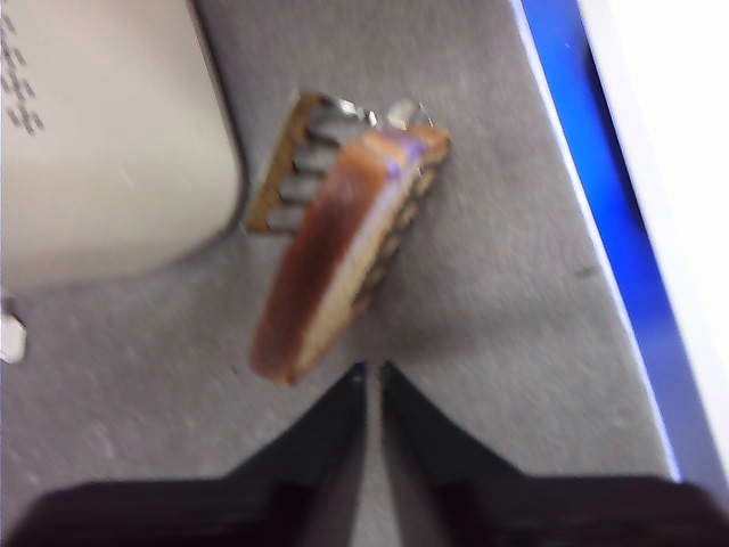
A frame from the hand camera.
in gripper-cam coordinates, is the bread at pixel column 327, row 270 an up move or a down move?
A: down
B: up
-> B
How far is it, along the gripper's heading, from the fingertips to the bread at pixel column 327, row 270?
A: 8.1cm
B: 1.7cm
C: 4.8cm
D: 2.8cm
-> C
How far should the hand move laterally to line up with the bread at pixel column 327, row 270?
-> 1.5cm to the left
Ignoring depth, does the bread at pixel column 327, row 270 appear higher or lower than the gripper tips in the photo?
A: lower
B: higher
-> B
